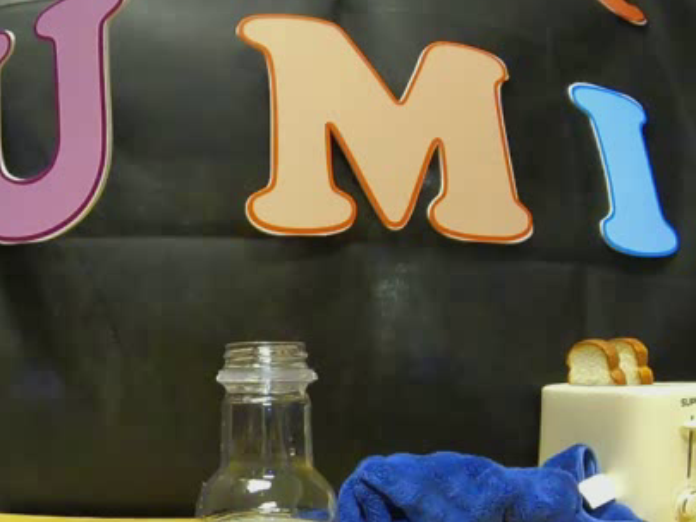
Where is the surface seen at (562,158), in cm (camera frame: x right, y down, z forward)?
(28.0, -16.1, 67.3)

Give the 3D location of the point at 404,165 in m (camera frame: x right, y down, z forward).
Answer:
(0.068, -0.126, 0.629)

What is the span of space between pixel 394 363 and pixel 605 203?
1.190ft

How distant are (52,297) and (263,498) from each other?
0.432 meters

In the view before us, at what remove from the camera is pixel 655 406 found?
1.331 feet

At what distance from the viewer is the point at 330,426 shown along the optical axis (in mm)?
542

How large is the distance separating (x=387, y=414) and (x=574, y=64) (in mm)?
611

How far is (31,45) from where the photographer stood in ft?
1.860

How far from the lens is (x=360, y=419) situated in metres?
0.549

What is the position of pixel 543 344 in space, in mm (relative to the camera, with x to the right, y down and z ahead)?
(235, 99, 622)

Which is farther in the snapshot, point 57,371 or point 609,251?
point 609,251

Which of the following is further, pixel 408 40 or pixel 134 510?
pixel 408 40

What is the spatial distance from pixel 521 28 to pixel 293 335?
610mm

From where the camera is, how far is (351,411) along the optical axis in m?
0.550

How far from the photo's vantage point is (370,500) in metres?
0.346

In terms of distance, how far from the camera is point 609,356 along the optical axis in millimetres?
574

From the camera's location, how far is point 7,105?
54.0cm

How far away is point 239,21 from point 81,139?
26.2cm

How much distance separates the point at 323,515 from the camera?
18.5 centimetres

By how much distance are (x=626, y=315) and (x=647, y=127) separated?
300 mm

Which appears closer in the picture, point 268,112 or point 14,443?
point 14,443
